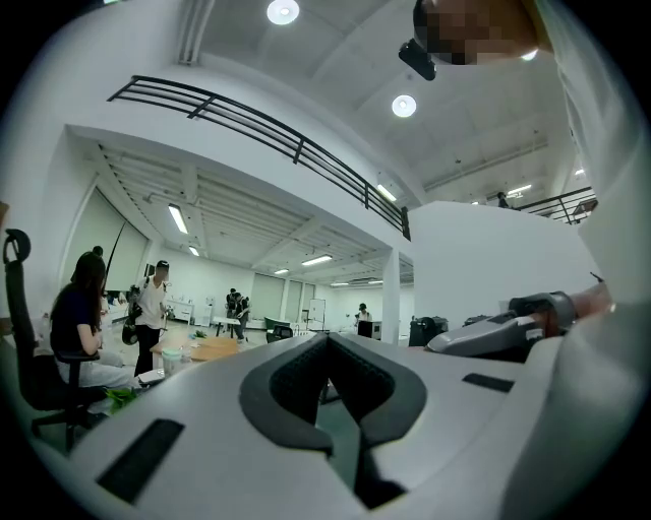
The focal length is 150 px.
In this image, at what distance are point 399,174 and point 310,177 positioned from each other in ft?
12.100

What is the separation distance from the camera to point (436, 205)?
10.821 ft

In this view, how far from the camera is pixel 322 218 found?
2.162 meters

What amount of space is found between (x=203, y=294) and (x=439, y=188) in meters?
10.778

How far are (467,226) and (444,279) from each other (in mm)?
1324

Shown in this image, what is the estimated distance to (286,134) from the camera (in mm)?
2044

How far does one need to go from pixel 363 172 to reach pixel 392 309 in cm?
320.6

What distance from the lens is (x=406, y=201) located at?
6.011 meters

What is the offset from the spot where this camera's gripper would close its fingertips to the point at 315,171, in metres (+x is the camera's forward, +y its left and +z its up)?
(2.117, 0.166, 1.456)

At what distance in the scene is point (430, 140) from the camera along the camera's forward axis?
11.984ft

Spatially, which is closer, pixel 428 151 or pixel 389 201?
pixel 389 201

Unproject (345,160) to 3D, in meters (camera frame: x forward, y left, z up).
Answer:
(3.072, -0.435, 2.210)

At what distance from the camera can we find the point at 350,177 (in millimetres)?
2667

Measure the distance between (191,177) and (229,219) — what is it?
1.328 m

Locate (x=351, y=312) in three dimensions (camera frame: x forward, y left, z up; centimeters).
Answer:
(616.6, -106.7, -220.8)

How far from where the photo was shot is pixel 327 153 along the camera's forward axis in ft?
7.947

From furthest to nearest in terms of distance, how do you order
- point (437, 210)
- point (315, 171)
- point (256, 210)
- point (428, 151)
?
point (428, 151), point (437, 210), point (256, 210), point (315, 171)

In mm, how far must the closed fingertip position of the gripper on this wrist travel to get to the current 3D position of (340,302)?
6803

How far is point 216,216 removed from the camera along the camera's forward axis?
2.740 m

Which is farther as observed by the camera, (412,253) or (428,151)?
(428,151)

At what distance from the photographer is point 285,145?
1.951m

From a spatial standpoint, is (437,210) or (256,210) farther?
(437,210)

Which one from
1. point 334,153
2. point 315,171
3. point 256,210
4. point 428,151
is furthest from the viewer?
point 428,151

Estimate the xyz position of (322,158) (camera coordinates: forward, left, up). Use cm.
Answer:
(236.0, 4.9, 173.4)

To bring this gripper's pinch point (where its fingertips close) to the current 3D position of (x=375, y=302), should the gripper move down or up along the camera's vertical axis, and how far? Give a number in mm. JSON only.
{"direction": "down", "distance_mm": 1605}

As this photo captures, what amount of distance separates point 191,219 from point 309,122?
3.432m

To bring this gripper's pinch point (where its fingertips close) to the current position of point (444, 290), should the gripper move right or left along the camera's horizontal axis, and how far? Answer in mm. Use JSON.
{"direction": "right", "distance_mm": 2545}
